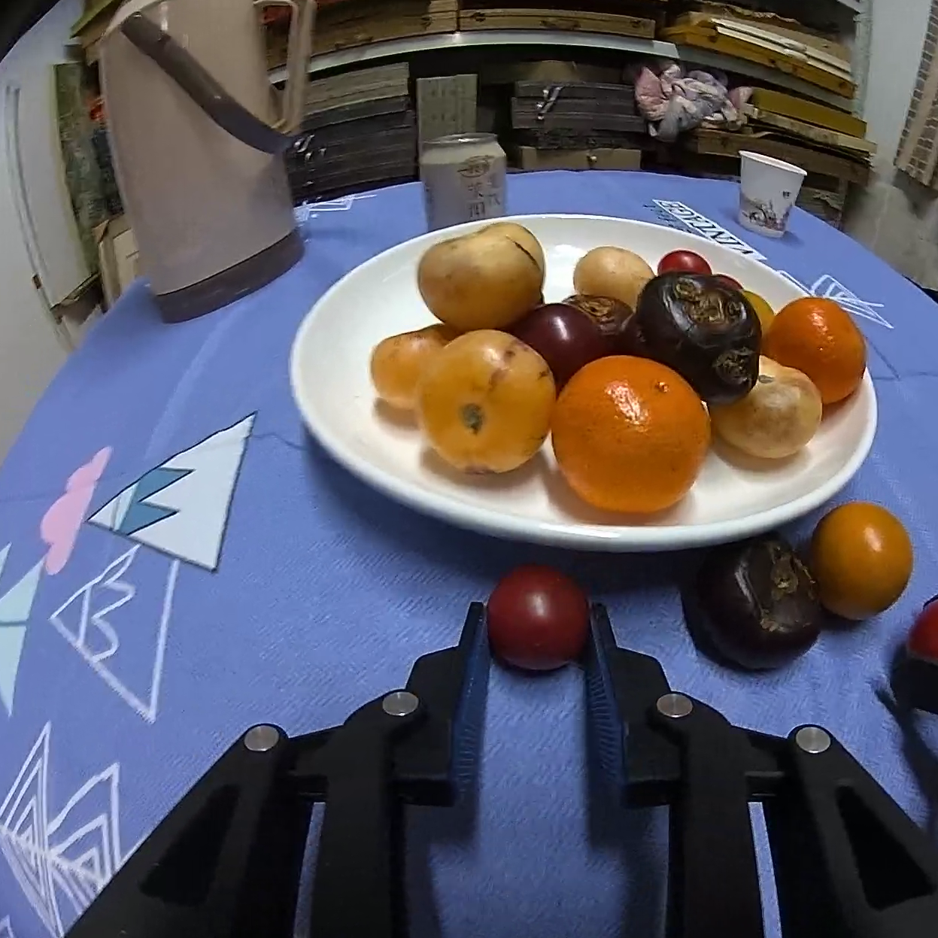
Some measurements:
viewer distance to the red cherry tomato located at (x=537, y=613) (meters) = 0.111
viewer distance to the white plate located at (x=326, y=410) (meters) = 0.146
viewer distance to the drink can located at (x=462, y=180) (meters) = 0.271
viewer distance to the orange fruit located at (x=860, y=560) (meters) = 0.111
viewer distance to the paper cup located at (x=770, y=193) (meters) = 0.345
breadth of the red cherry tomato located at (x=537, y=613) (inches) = 1.0
